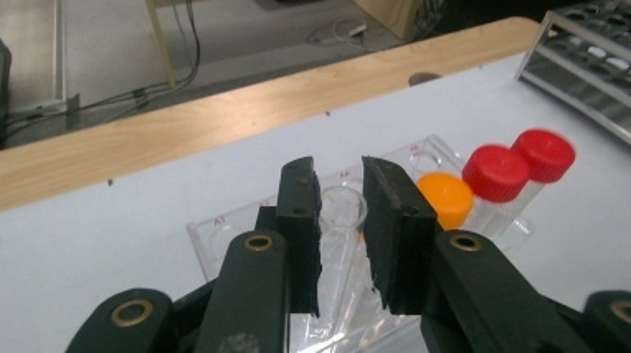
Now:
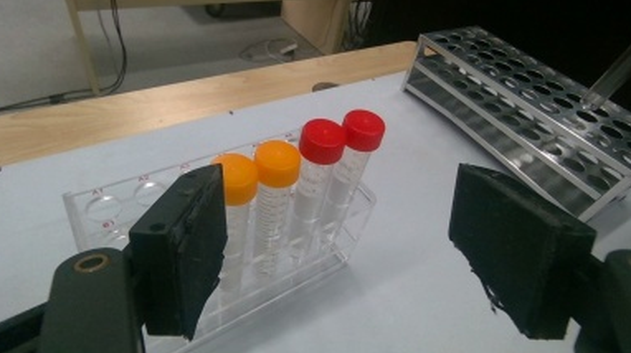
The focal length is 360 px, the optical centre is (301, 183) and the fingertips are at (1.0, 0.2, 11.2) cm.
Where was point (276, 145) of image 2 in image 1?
[440, 180]
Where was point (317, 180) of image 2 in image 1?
[481, 217]
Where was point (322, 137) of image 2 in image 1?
[500, 170]
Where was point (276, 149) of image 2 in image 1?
[441, 184]
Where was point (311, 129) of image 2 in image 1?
[483, 159]
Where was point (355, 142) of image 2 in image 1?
[538, 173]
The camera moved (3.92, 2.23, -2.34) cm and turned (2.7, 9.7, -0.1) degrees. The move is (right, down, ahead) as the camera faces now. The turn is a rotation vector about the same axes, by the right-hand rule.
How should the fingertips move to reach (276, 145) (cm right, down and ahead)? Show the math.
Match in image 1: (440, 180)
Lens distortion: small
Corrected for the turn = (440, 180) rotated by (-2.7, -9.7, 0.1) degrees = (374, 197)
Shift in x = 374 − 276 = 98 px
Pixels from centre = 374 − 301 = 73 px
Depth = (focal length × move right − pixels from centre × move ahead) ÷ shift = (360 × 3.92 − 73 × (-2.34)) ÷ 98 = (1411.2 − (-170.82)) ÷ 98 = 1582.02 ÷ 98 = 16.1 cm
Right of the camera = (x − centre x) × depth ÷ focal length = (276 − 301) × 16.1 ÷ 360 = -1.1 cm
Down from the camera = (y − centre y) × depth ÷ focal length = (145 − 183) × 16.1 ÷ 360 = -1.7 cm
Offset = (right, down, depth) − fingertips = (-1.1, -1.7, 16.1) − (1.0, 0.2, 11.2) = (-2.1, -1.9, 4.9) cm
Would closing now pinch that exact spot? no
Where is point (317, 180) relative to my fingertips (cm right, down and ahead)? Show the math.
Match in image 1: (481, 217)
Lens distortion: small
Corrected for the turn = (481, 217) rotated by (-2.7, -9.7, 0.1) degrees = (411, 232)
Shift in x = 411 − 317 = 94 px
Pixels from centre = 411 − 301 = 110 px
Depth = (focal length × move right − pixels from centre × move ahead) ÷ shift = (360 × 3.92 − 110 × (-2.34)) ÷ 94 = (1411.2 − (-257.4)) ÷ 94 = 1668.6 ÷ 94 = 17.8 cm
Right of the camera = (x − centre x) × depth ÷ focal length = (317 − 301) × 17.8 ÷ 360 = 0.8 cm
Down from the camera = (y − centre y) × depth ÷ focal length = (180 − 183) × 17.8 ÷ 360 = -0.1 cm
Offset = (right, down, depth) − fingertips = (0.8, -0.1, 17.8) − (1.0, 0.2, 11.2) = (-0.2, -0.3, 6.6) cm
Would closing now pinch that exact spot? no
